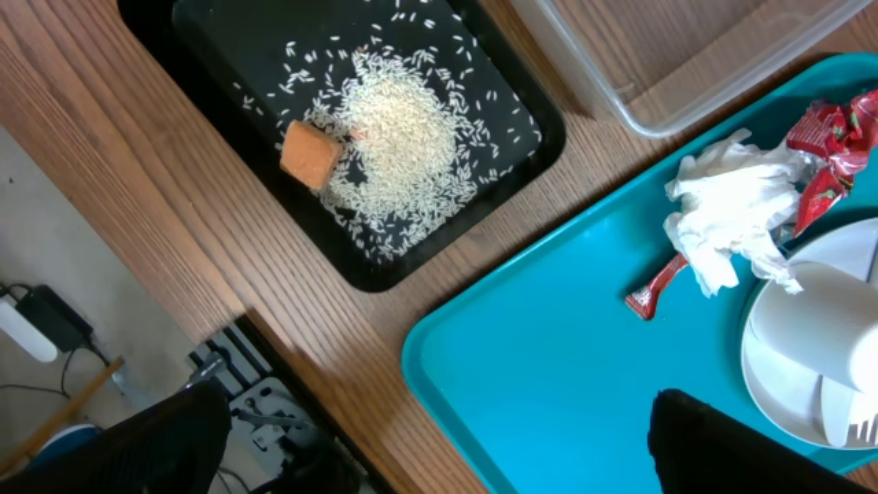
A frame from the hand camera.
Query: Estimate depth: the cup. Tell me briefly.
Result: The cup appears at a camera distance of 11 inches.
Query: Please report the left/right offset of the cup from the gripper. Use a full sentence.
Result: The TCP must translate sideways to align with the cup, by 10 inches right.
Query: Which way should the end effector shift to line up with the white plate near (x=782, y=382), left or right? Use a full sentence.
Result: Relative to the gripper, the white plate is on the right.
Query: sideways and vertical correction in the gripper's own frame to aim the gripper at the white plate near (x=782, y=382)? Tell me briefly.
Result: Go 11 inches right and 7 inches down.
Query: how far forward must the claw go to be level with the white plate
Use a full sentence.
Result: The fingertips would come level with the white plate after a forward move of 8 inches.
